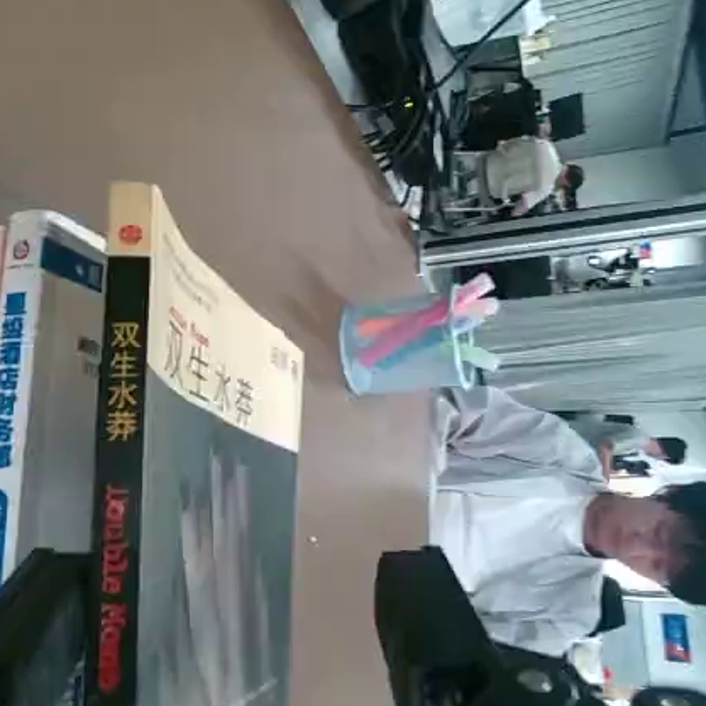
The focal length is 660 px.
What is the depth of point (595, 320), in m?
4.896
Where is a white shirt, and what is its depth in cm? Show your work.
Position in the image: (523, 168)
Opposite edges: (486, 172), (559, 172)
Size in the image = 559 - 486 = 73 px
Real size: about 51.2 cm
Depth = focal length * real size / size in the image = 660 * 51.2 / 73 = 462.9 cm
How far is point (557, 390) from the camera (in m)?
5.903
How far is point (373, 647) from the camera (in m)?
0.573
